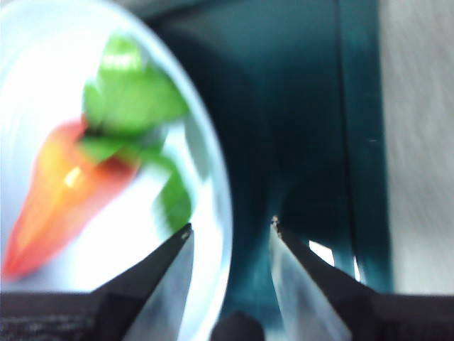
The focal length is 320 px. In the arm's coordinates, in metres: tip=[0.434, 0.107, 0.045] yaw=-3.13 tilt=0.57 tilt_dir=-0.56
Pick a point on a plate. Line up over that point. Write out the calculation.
Plate: at (213, 214)
Spot straight below the gripper: (259, 232)
Error right in the image ≈ -0.020 m
Error up in the image ≈ 0.007 m
Image right, in the arm's axes = (cos(yaw), sin(yaw)) = (cos(-3.13), sin(-3.13)) = (-1.000, -0.012)
Image up, in the arm's axes = (-sin(yaw), cos(yaw)) = (0.012, -1.000)
Move = error right × image right + error up × image up = -0.020 × (-1.000, -0.012) + 0.007 × (0.012, -1.000) = (0.020, -0.007) m
Goal = tip + move = (0.434, 0.107) + (0.020, -0.007) = (0.454, 0.100) m
Length of the move = √(0.020² + (-0.007)²) = 0.021 m
Lined up before moving (within 0.02 m)? 0.021 ≥ 0.02, so no
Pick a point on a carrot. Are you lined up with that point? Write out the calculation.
Carrot: at (60, 195)
Spot straight below the gripper: (259, 232)
Error right in the image ≈ -0.074 m
Error up in the image ≈ 0.017 m
Image right, in the arm's axes = (cos(yaw), sin(yaw)) = (cos(-3.13), sin(-3.13)) = (-1.000, -0.012)
Image up, in the arm's axes = (-sin(yaw), cos(yaw)) = (0.012, -1.000)
Move = error right × image right + error up × image up = -0.074 × (-1.000, -0.012) + 0.017 × (0.012, -1.000) = (0.074, -0.016) m
Goal = tip + move = (0.434, 0.107) + (0.074, -0.016) = (0.508, 0.091) m
Length of the move = √(0.074² + (-0.016)²) = 0.076 m
Lined up (within 0.02 m)? 0.076 ≥ 0.02, so no
